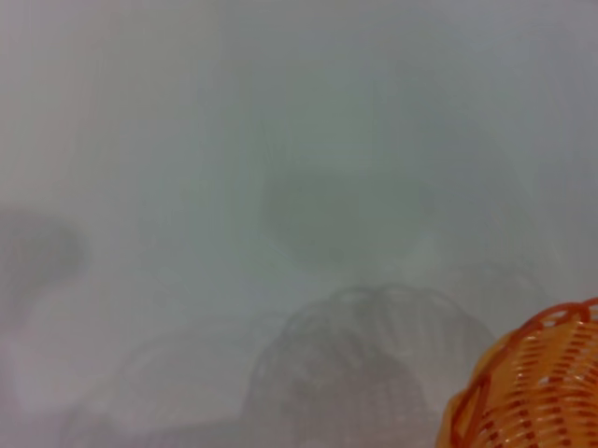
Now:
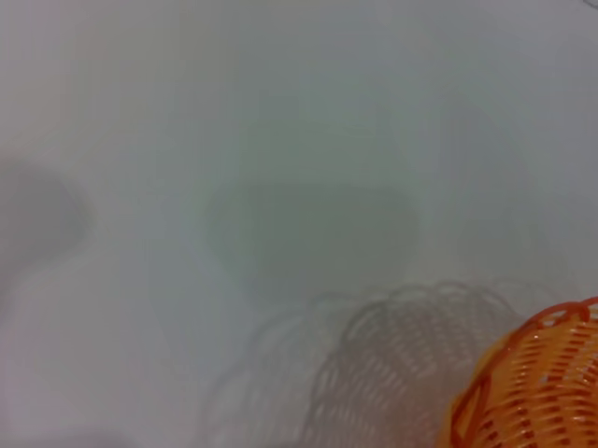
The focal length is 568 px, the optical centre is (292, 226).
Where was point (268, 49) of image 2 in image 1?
[249, 119]
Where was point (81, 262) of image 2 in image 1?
[122, 317]
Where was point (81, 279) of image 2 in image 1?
[123, 329]
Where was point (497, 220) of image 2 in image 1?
[467, 224]
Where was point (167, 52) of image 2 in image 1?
[167, 141]
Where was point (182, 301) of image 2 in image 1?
[200, 335]
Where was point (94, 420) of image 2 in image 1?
[145, 431]
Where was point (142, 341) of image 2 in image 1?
[173, 369]
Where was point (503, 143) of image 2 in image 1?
[468, 154]
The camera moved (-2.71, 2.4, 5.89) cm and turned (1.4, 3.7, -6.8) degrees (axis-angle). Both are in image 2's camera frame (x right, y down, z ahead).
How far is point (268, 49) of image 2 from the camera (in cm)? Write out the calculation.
Same point in image 1: (249, 119)
Lens distortion: small
With the camera's turn undone = (249, 119) rotated by (-1.4, -3.7, 6.8) degrees = (224, 126)
Disparity in y = 126 - 49 = 77 px
Pixels from centre = 126 - 226 = -100 px
Depth = (focal length * move down - pixels from centre * move ahead) / disparity = (568 * 2.4 - (-100) * 5.89) / 77 = (1363.2 - (-589)) / 77 = 1952.2 / 77 = 25.4 cm
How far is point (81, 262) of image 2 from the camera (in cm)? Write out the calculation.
Same point in image 1: (122, 317)
Lens distortion: small
With the camera's turn undone = (122, 317) rotated by (-1.4, -3.7, 6.8) degrees = (70, 310)
Disparity in y = 310 - 262 = 48 px
Pixels from centre = 310 - 226 = 84 px
Depth = (focal length * move down - pixels from centre * move ahead) / disparity = (568 * 2.4 - 84 * 5.89) / 48 = (1363.2 - 494.76) / 48 = 868.44 / 48 = 18.1 cm
